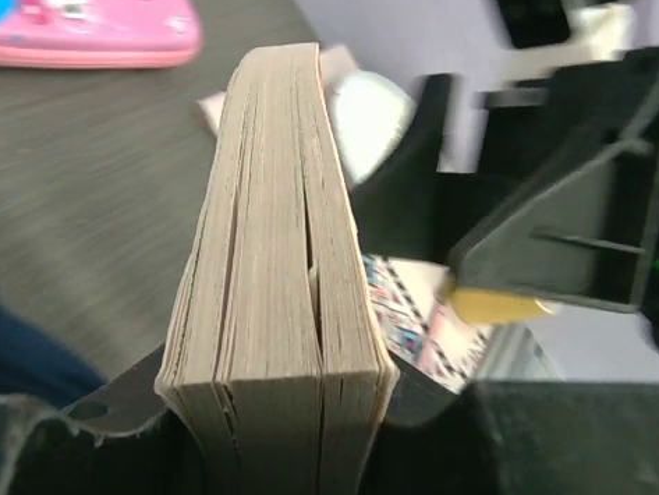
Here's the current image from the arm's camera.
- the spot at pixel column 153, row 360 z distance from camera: 95 millimetres.
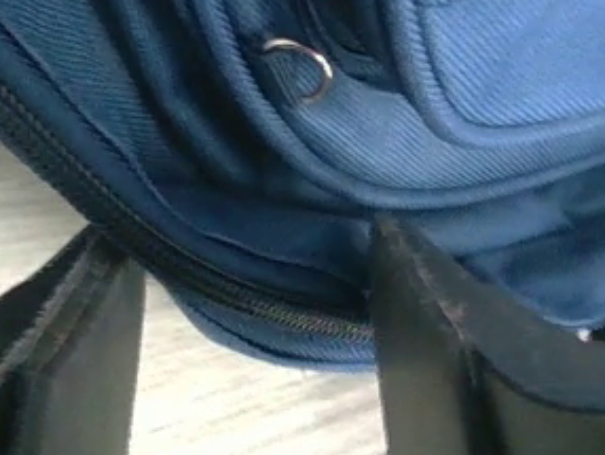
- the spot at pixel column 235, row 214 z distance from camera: 133 millimetres.
